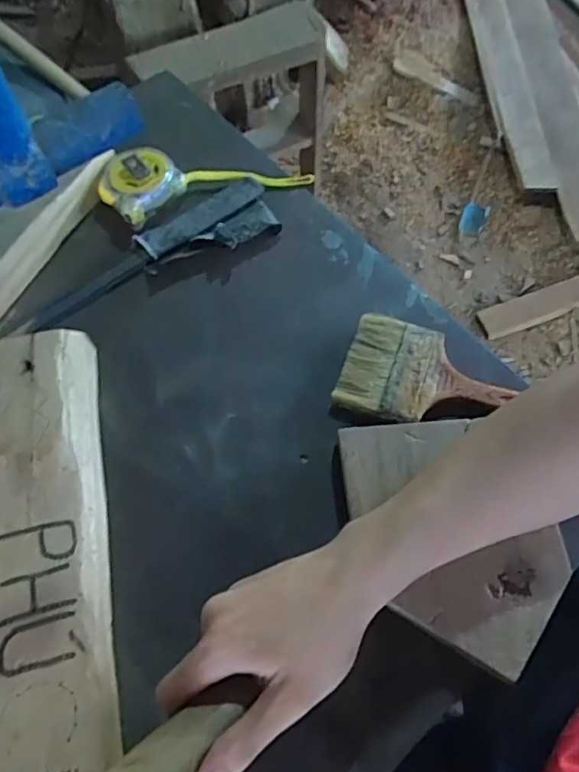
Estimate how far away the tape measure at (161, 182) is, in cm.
58.7
